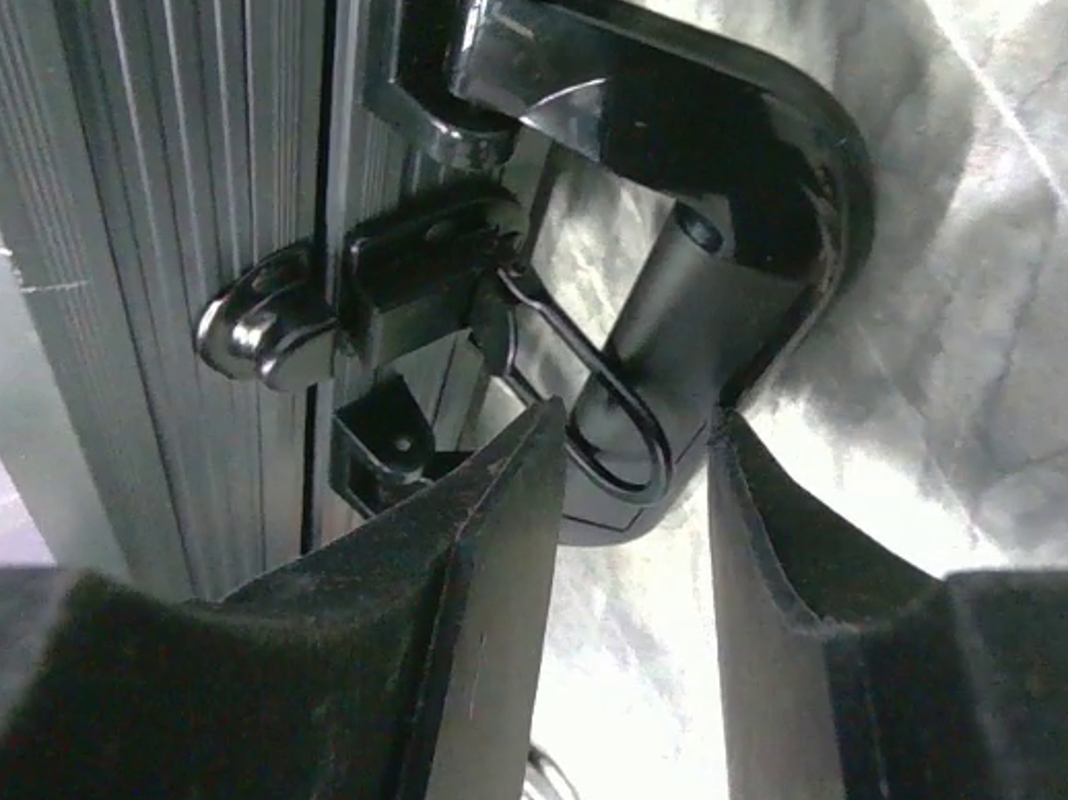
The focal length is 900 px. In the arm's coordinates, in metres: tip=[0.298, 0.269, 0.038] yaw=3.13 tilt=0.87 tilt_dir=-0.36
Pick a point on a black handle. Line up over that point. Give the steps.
Black handle: at (724, 89)
Going straight down, the gripper lands at: (633, 423)
Gap right in the image: about 0.017 m
Gap up in the image: about 0.062 m
Image right, in the arm's axes = (cos(yaw), sin(yaw)) = (cos(3.13), sin(3.13)) = (-1.000, 0.012)
Image up, in the arm's axes = (-sin(yaw), cos(yaw)) = (-0.012, -1.000)
Move = gap right * image right + gap up * image up = 0.017 * (-1.000, 0.012) + 0.062 * (-0.012, -1.000) = (-0.018, -0.062) m
Goal = tip + move = (0.298, 0.269) + (-0.018, -0.062) = (0.280, 0.207) m
Distance to move = sqrt((-0.018)^2 + (-0.062)^2) = 0.065 m
Lined up before moving (within 0.02 m)? 0.065 >= 0.02, so no
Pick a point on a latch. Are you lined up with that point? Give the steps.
Latch: at (394, 262)
Going straight down, the gripper lands at: (633, 423)
Gap right in the image: about -0.032 m
Gap up in the image: about 0.026 m
Image right, in the arm's axes = (cos(yaw), sin(yaw)) = (cos(3.13), sin(3.13)) = (-1.000, 0.012)
Image up, in the arm's axes = (-sin(yaw), cos(yaw)) = (-0.012, -1.000)
Move = gap right * image right + gap up * image up = -0.032 * (-1.000, 0.012) + 0.026 * (-0.012, -1.000) = (0.032, -0.026) m
Goal = tip + move = (0.298, 0.269) + (0.032, -0.026) = (0.330, 0.243) m
Distance to move = sqrt(0.032^2 + (-0.026)^2) = 0.041 m
Lined up (within 0.02 m)? 0.041 >= 0.02, so no
